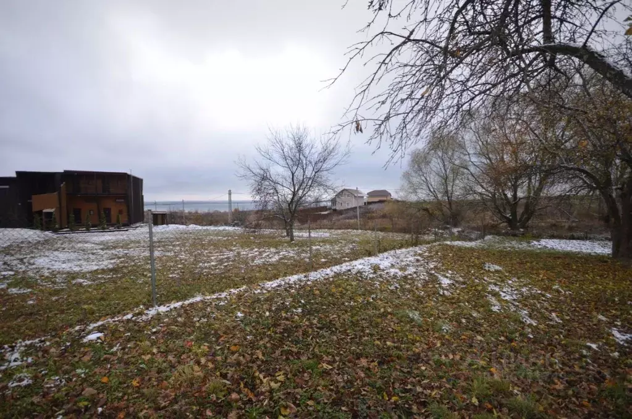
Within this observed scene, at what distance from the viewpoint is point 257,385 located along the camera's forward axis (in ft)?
9.95

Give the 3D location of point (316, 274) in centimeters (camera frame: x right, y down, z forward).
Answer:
(2, 161, 675)

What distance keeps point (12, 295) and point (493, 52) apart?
996 centimetres

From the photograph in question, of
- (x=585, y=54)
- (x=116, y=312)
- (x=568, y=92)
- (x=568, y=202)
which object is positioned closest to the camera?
(x=585, y=54)

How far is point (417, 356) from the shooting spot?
3.74m

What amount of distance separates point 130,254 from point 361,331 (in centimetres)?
1039

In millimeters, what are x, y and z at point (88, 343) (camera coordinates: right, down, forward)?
(-3118, 1843, 3703)

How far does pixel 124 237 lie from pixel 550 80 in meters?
19.7

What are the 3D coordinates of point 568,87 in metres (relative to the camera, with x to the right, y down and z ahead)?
(3.67, -1.78, 3.93)

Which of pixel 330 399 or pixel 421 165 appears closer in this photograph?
pixel 330 399

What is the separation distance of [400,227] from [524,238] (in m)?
7.54

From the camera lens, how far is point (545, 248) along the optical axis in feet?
44.0

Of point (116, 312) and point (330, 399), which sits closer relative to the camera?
point (330, 399)

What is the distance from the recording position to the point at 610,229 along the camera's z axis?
16.8 metres

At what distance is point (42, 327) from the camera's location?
4383 mm

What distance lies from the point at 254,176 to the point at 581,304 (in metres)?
13.9

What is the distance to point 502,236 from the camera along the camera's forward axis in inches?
718

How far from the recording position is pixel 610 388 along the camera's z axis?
3139 mm

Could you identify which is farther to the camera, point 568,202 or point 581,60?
point 568,202

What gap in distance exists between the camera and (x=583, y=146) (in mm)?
4945

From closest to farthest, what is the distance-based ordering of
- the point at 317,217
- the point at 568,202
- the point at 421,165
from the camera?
1. the point at 568,202
2. the point at 421,165
3. the point at 317,217

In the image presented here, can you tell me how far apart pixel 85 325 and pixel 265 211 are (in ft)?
40.9

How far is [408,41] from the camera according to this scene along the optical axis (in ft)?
9.62
